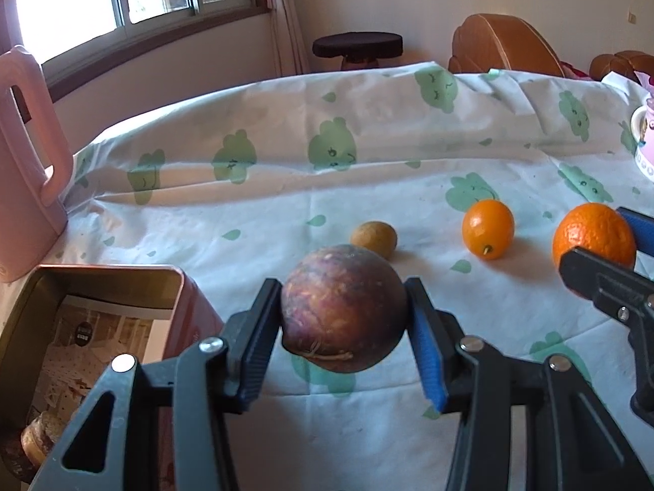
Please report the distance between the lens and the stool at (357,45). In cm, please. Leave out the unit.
169.3
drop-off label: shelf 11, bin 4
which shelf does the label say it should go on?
shelf 11
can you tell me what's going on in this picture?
a gripper is holding a dark round fruit above a table with a patterned cloth, with a few other fruits, a pink jug and an open tin around it.
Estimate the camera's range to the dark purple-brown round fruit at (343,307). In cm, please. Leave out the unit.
9.0
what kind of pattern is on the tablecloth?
it has green cloud-like shapes with little faces and small green drops on a white background.
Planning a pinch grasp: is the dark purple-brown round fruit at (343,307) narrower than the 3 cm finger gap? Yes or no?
no
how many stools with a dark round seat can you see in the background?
there is one stool with a dark round seat.
